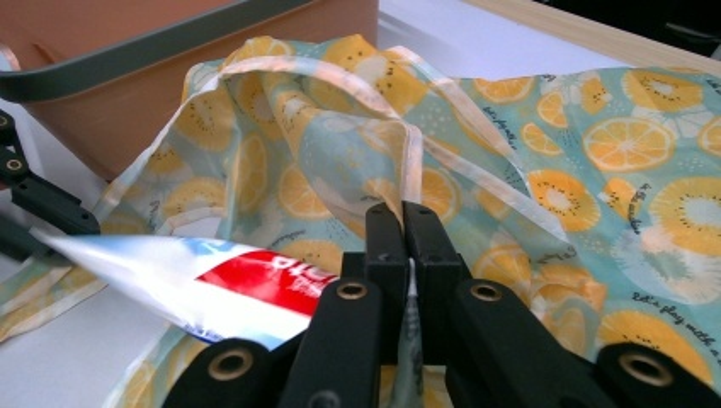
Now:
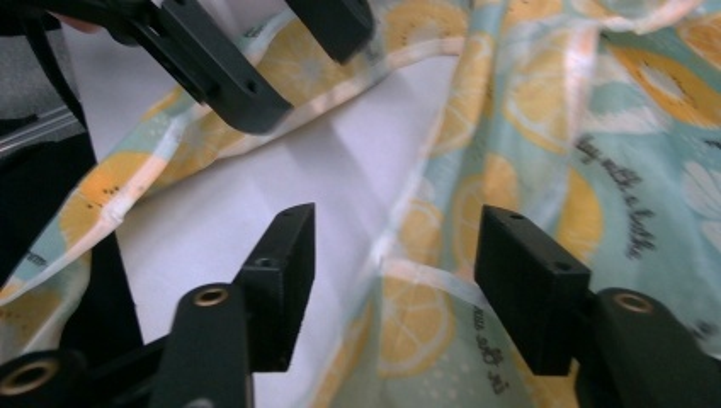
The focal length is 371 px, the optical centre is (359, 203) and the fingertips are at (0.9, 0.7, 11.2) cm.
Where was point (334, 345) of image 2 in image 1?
out of view
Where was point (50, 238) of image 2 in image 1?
out of view
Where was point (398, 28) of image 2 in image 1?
[174, 202]
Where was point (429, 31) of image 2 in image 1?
[199, 202]
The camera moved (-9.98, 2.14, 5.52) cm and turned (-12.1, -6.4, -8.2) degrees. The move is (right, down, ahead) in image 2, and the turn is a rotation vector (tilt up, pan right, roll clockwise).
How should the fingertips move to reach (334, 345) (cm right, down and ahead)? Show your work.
In image 1: out of view, so can't triangulate
Estimated depth ~ 12.4 cm
Right of the camera = (x - centre x) * depth / focal length = (334 - 359) * 12.4 / 371 = -0.8 cm
Down from the camera = (y - centre y) * depth / focal length = (345 - 203) * 12.4 / 371 = 4.7 cm
From the fingertips = (right, down, depth) - fingertips = (-0.8, 4.7, 12.4) - (0.9, 0.7, 11.2) = (-1.7, 4.0, 1.2) cm
If I closed now, would that point be between the fingertips? no
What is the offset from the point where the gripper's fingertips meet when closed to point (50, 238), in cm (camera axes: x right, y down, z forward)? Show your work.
In image 1: out of view, so can't triangulate
Estimated depth ~ 13.6 cm
Right of the camera ~ -11.5 cm
Down from the camera ~ 1.3 cm
From the fingertips = (right, down, depth) - fingertips = (-11.5, 1.3, 13.6) - (0.9, 0.7, 11.2) = (-12.4, 0.6, 2.4) cm
If I closed now, would that point be between the fingertips? no
